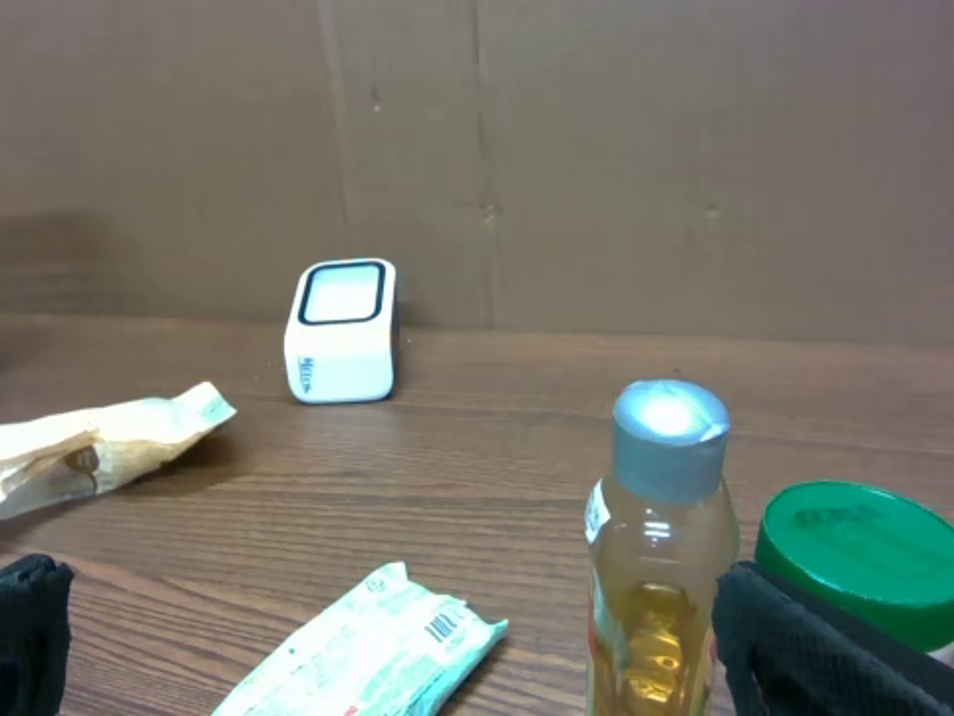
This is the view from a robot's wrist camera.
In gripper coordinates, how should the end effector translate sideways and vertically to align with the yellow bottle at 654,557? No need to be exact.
69 millimetres right, 55 millimetres down
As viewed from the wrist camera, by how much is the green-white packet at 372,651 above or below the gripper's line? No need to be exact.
165 millimetres down
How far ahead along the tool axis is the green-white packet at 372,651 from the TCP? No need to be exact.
about 132 millimetres
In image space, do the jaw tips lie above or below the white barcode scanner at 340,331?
below
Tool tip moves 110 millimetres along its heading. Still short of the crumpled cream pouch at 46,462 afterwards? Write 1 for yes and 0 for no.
1
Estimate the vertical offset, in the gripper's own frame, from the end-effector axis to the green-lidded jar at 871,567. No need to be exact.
87 millimetres down
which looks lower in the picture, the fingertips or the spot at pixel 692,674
the spot at pixel 692,674
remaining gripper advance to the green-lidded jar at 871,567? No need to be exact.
about 99 millimetres
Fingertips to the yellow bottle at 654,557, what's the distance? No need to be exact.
about 112 millimetres
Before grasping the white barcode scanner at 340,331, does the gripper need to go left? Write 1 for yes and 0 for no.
1
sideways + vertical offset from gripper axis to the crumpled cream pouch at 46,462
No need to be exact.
238 millimetres left, 166 millimetres down
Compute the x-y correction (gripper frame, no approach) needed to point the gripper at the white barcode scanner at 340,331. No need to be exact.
58 millimetres left, 130 millimetres down
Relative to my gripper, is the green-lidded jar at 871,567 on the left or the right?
right
